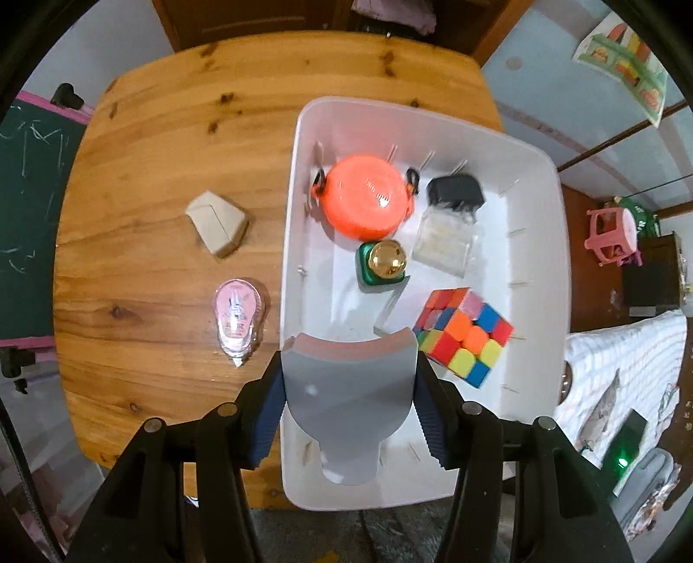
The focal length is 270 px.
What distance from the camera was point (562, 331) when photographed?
182mm

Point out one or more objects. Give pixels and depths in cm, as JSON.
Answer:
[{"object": "pink tape dispenser", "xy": [238, 323], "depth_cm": 21.8}, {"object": "grey scoop", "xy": [347, 390], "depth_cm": 9.7}, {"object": "tan folded box", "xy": [219, 222], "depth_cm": 21.3}]

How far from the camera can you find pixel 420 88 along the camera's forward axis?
268 millimetres

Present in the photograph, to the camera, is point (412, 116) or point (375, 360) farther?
point (412, 116)

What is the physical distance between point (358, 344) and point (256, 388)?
43 mm

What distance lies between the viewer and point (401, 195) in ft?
0.708

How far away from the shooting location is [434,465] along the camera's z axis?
0.204 metres

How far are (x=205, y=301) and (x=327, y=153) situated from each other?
184 millimetres

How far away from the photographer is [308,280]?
0.238 m

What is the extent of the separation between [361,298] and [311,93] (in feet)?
0.808

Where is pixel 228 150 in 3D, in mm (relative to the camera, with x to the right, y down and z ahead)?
(-128, -151, 239)

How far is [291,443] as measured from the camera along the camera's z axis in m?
0.172

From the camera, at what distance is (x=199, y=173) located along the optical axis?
23.4 centimetres

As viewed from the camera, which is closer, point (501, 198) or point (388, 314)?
point (388, 314)

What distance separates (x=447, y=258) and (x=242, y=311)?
20.2 centimetres

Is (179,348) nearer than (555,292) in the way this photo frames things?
No

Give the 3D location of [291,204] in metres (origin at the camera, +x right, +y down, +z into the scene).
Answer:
(-0.034, -0.053, 0.156)

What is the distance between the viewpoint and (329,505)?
0.152 metres
